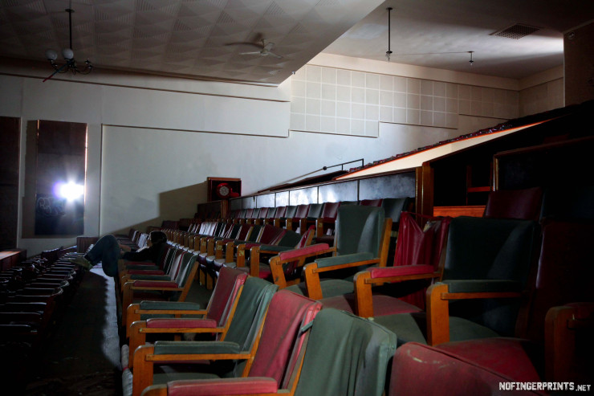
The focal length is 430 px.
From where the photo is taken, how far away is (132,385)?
111cm

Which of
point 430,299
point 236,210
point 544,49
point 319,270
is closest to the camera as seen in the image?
point 430,299

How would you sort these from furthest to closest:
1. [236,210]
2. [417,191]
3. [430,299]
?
[236,210] > [417,191] > [430,299]

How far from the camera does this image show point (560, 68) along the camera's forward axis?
8.29m

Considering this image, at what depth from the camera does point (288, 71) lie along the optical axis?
6914mm

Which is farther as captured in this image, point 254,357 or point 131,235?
point 131,235

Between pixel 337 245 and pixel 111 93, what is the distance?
20.5 feet

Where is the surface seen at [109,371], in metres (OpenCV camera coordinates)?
(-0.79, 0.73, 1.81)

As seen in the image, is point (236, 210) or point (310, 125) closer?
point (236, 210)

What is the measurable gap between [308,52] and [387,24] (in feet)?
4.53

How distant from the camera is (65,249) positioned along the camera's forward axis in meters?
6.11

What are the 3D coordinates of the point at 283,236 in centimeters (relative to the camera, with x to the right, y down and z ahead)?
(-8, 23, 259)

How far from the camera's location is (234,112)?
753 centimetres

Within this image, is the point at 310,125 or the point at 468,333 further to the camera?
the point at 310,125

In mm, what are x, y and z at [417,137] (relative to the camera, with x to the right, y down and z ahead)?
(2360, -1184, 8500)

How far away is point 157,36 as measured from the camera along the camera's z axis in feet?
18.4

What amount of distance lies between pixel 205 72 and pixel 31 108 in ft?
8.87

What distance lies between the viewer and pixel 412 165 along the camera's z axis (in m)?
5.01

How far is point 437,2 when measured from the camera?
5.93 m

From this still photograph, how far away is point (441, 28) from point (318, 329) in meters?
6.95

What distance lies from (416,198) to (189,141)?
5948 mm

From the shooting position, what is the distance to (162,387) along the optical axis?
786mm

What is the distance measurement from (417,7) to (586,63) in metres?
2.41
